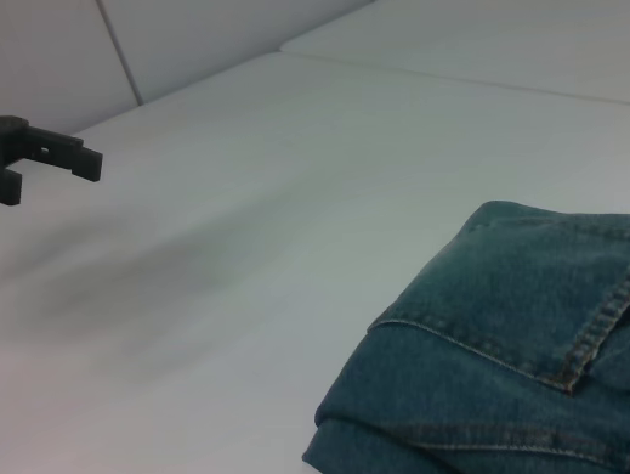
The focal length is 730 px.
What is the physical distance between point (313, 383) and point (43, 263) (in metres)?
0.320

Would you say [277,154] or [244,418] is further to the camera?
[277,154]

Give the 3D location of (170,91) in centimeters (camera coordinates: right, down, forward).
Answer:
(-18.8, -19.0, 97.2)

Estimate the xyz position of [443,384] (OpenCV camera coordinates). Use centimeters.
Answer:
(5.5, 6.3, 31.5)

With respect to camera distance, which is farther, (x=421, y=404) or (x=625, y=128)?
(x=625, y=128)

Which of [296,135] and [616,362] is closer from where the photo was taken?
[616,362]

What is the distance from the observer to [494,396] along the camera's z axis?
30.3 cm

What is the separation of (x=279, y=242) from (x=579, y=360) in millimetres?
273

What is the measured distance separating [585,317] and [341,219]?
0.807ft

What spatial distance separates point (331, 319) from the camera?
444mm

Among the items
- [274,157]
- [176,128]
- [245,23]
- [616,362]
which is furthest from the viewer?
[245,23]

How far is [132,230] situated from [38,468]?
0.852 feet

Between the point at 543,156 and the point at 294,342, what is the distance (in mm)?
249

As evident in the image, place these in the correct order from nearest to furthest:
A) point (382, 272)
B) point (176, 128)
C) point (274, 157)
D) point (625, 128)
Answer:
1. point (382, 272)
2. point (625, 128)
3. point (274, 157)
4. point (176, 128)

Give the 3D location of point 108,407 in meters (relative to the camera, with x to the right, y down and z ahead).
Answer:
(-0.117, 0.097, 0.430)

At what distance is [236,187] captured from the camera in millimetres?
651

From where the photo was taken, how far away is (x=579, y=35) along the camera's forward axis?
0.752 metres

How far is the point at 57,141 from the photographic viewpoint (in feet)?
1.732

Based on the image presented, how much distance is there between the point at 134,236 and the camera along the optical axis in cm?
62.0

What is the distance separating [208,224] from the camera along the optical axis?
60.0 centimetres

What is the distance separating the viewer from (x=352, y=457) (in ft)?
1.034

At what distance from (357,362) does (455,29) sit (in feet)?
2.106

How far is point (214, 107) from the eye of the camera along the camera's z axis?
2.858 ft
